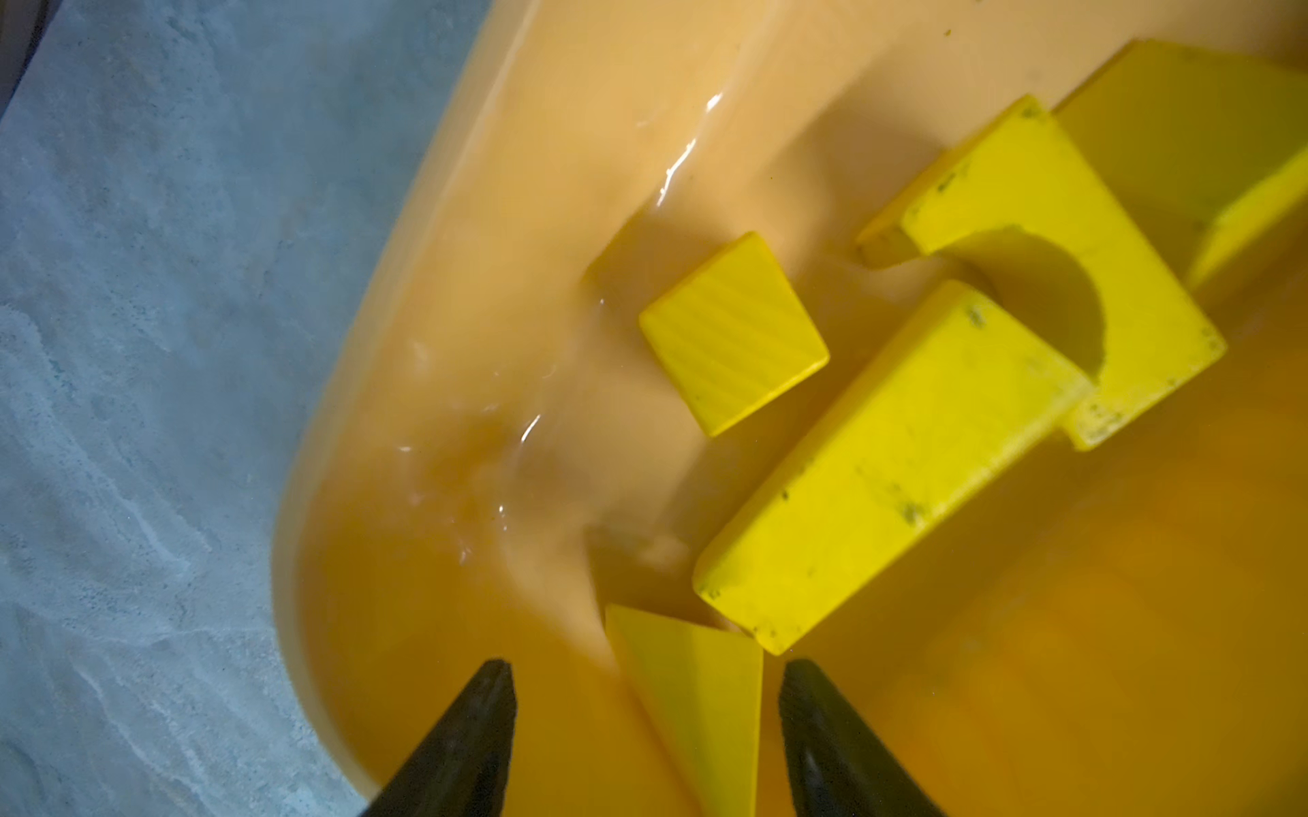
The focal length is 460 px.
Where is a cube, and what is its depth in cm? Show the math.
Location: (733, 331)
Edge pixels: (667, 376), (795, 293)
Apparent size = √((795 − 667)² + (376 − 293)²) = 153 px
Physical size ≈ 3.0 cm
Depth = focal length × physical size / apparent size = 460 × 3.0 / 153 = 9.0 cm
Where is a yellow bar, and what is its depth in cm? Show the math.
Location: (885, 459)
Edge pixels: (753, 635), (1023, 329)
Apparent size = √((1023 − 753)² + (635 − 329)²) = 408 px
Physical size ≈ 8.6 cm
Depth = focal length × physical size / apparent size = 460 × 8.6 / 408 = 9.7 cm
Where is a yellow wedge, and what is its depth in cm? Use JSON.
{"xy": [697, 715], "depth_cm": 11.4}
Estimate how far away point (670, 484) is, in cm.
13.4
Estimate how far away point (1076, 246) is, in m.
0.085
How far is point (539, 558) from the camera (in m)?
0.141
